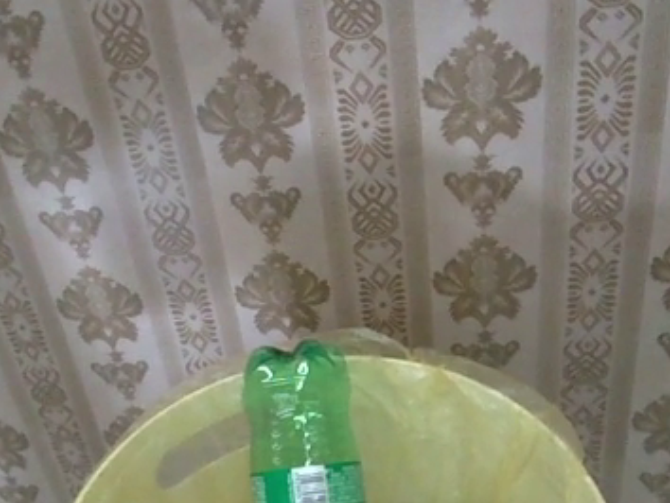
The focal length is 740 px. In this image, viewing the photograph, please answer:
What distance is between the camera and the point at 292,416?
1.298 feet

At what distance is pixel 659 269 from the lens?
51.1 centimetres

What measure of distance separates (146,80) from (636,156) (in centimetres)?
30.7

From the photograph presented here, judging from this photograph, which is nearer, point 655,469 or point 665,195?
point 665,195

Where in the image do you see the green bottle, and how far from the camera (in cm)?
(305,469), 38.0 cm

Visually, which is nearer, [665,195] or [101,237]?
[665,195]

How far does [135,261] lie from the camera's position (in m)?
0.528

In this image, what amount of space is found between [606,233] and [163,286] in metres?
0.307

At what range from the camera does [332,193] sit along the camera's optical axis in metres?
0.495

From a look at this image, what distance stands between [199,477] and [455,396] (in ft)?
0.546

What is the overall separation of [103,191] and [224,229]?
88 millimetres

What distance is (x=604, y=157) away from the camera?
18.68 inches

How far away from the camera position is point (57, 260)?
20.88 inches

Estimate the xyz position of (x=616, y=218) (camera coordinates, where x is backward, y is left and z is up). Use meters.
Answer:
(-0.495, -0.179, 0.021)

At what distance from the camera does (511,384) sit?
410mm

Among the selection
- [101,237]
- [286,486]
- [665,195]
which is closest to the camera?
[286,486]

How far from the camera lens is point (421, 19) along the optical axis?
438mm

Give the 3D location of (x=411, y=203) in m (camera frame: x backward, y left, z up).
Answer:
(-0.496, -0.049, 0.031)
